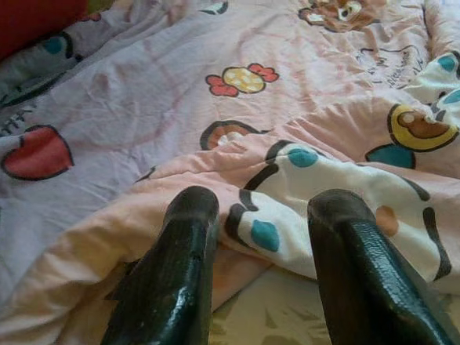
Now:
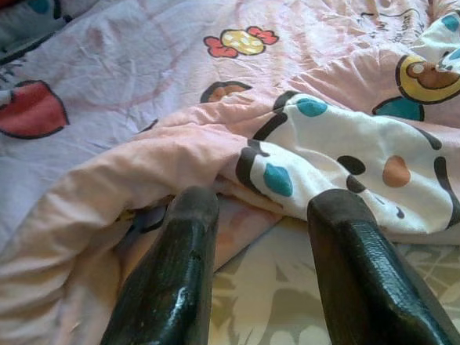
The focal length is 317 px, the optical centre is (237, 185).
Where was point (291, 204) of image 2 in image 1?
[278, 258]
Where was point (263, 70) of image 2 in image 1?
[262, 108]
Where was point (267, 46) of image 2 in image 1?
[267, 84]
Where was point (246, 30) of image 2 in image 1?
[248, 67]
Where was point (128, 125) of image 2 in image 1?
[130, 165]
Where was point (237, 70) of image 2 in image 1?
[236, 108]
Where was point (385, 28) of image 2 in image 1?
[385, 64]
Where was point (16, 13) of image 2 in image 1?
[31, 55]
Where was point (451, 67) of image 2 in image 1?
[445, 111]
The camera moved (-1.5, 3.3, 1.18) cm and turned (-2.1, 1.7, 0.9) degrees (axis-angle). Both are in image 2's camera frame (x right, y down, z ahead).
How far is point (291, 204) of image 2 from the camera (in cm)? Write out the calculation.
Match in image 1: (278, 258)
Lens distortion: small
Corrected for the turn = (278, 258) rotated by (2.1, -1.7, -0.9) degrees = (269, 245)
Disparity in y = 245 - 204 = 41 px
Pixels from centre = 245 - 185 = 60 px
Depth = (focal length * move down - pixels from centre * move ahead) / disparity = (317 * 3.3 - 60 * 1.18) / 41 = (1046.1 - 70.8) / 41 = 975.3 / 41 = 23.8 cm
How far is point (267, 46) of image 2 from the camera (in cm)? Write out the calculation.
Match in image 1: (267, 84)
Lens distortion: small
Corrected for the turn = (267, 84) rotated by (2.1, -1.7, -0.9) degrees = (256, 71)
Disparity in y = 71 - 46 = 25 px
Pixels from centre = 71 - 185 = -114 px
Depth = (focal length * move down - pixels from centre * move ahead) / disparity = (317 * 3.3 - (-114) * 1.18) / 25 = (1046.1 - (-134.52)) / 25 = 1180.62 / 25 = 47.2 cm
